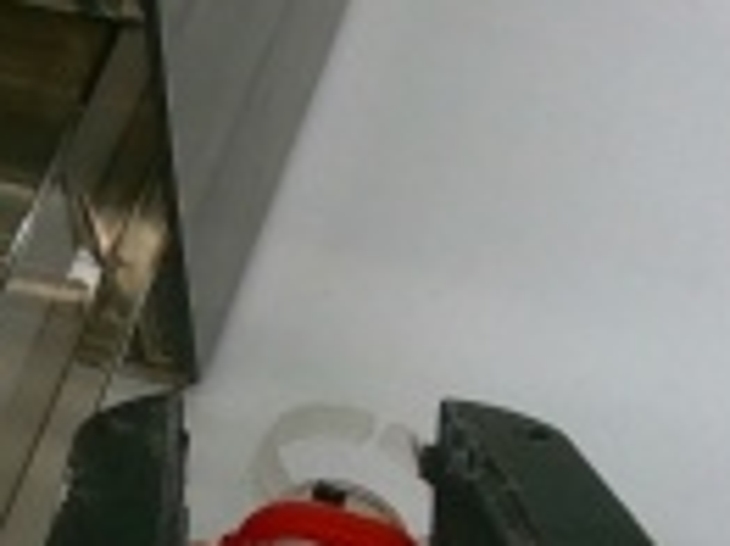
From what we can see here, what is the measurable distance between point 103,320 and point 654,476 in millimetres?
85

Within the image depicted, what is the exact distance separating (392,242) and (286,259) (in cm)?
1.8

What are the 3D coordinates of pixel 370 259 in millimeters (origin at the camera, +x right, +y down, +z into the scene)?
(0, -2, 201)

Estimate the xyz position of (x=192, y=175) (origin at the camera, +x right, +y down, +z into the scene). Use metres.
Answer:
(-0.021, -0.012, 0.149)

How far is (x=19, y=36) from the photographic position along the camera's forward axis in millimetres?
216

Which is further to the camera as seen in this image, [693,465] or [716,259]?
[716,259]

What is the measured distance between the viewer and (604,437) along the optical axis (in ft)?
0.61

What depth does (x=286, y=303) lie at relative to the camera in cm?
19.5

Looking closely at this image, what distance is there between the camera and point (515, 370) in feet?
0.63

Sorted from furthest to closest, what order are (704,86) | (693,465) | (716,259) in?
(704,86) > (716,259) > (693,465)

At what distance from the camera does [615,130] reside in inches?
8.62

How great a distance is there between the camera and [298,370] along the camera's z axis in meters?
0.19

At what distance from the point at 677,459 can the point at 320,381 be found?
5.4 cm

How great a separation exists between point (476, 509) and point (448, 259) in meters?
0.12

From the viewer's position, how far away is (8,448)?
12.7 centimetres

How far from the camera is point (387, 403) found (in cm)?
18.6

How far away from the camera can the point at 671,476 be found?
18.2 cm

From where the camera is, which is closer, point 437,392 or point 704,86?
point 437,392

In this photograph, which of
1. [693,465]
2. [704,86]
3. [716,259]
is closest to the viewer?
[693,465]

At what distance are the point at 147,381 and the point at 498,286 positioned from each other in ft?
0.19

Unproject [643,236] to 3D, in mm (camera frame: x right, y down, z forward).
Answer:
(45, -5, 207)

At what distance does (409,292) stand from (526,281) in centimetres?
1.9
